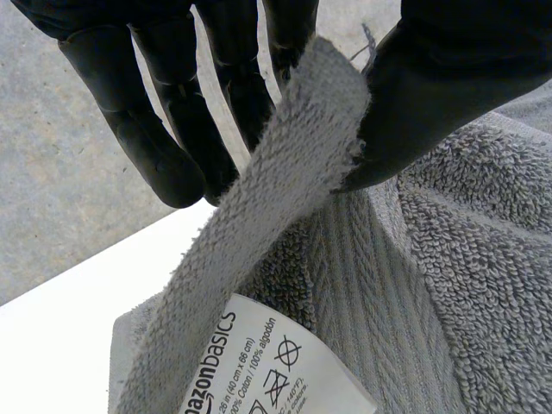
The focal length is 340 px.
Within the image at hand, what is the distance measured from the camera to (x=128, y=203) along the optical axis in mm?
550

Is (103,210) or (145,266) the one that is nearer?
(145,266)

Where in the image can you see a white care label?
(260, 362)

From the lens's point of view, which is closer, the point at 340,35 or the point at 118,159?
the point at 118,159

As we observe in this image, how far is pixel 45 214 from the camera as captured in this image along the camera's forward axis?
495mm

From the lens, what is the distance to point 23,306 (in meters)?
0.454

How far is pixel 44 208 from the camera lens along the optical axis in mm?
494

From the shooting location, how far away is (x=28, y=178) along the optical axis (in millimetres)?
479

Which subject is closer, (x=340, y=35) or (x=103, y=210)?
(x=103, y=210)

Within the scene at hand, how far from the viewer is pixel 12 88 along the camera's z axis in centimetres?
45.7

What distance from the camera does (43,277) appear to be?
50.4 cm

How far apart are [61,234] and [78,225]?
25mm

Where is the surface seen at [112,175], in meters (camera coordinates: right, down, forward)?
(-0.259, -0.054, 0.532)

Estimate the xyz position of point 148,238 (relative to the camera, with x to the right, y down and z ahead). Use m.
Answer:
(-0.197, 0.044, 0.519)

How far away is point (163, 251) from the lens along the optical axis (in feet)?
1.520

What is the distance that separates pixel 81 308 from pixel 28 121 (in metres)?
0.276

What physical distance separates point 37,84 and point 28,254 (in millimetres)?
244

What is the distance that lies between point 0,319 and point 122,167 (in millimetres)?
261
